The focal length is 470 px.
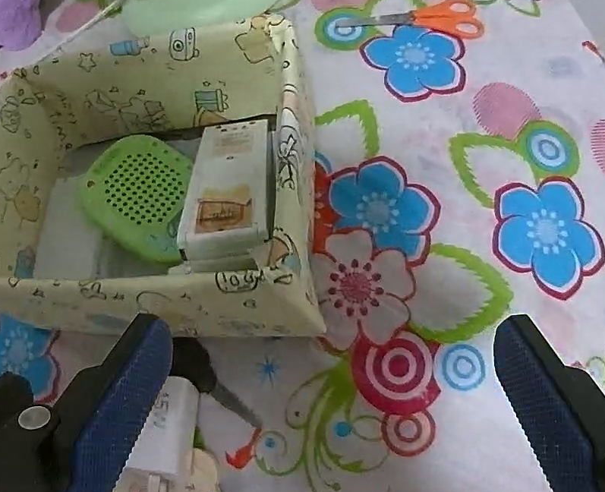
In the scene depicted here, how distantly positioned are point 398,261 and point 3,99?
0.277 metres

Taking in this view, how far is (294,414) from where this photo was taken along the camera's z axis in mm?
254

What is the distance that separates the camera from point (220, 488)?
0.793 ft

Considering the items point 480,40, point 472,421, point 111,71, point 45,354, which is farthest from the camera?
point 480,40

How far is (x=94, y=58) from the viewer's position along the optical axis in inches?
9.95

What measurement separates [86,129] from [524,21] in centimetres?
37.8

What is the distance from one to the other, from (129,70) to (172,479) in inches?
9.32

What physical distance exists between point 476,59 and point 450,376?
0.247 meters

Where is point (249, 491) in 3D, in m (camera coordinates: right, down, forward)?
(-0.032, 0.141, 0.240)

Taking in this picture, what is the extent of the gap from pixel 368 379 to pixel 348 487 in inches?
2.54

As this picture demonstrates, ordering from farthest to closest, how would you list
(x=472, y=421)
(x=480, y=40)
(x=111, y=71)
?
(x=480, y=40)
(x=111, y=71)
(x=472, y=421)

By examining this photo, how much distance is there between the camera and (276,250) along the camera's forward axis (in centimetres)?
18.7

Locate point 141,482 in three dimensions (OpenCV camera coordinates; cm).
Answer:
(-9.5, 14.0, 23.9)

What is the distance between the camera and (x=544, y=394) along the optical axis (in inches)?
3.21

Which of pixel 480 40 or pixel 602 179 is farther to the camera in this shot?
pixel 480 40

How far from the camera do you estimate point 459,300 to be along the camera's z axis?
0.877 ft

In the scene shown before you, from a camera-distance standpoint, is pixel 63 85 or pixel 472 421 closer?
pixel 472 421

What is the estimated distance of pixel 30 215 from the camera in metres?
0.273

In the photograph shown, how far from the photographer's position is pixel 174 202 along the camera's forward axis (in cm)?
28.2

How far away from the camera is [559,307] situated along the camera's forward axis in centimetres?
25.6

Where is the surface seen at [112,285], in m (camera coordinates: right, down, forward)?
(-0.081, 0.018, 0.189)

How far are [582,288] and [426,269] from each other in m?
0.104
